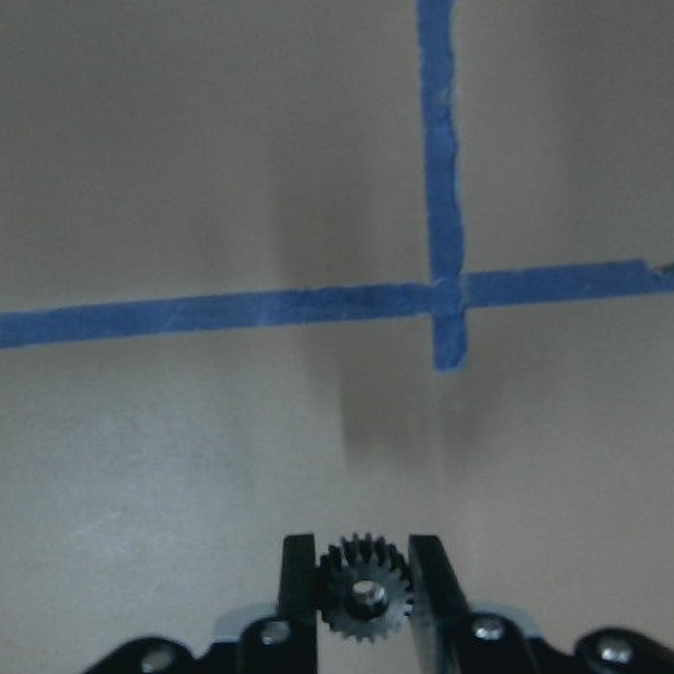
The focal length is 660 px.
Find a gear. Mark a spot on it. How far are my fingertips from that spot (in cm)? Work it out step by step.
Where the fingertips would meet: at (361, 577), depth ≈ 16.0 cm
Gear: at (364, 577), depth ≈ 13.9 cm
Ahead = object depth − fingertip depth = 13.9 − 16.0 = -2.1 cm
Right of the fingertips ≈ -0.1 cm
Down from the fingertips ≈ -0.8 cm
Total distance = √(ahead² + right² + down²) = √((-2.1)² + (-0.1)² + (-0.8)²) = 2.2 cm
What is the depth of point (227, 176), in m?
0.18
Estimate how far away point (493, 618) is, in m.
0.11
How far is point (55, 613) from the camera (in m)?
0.21
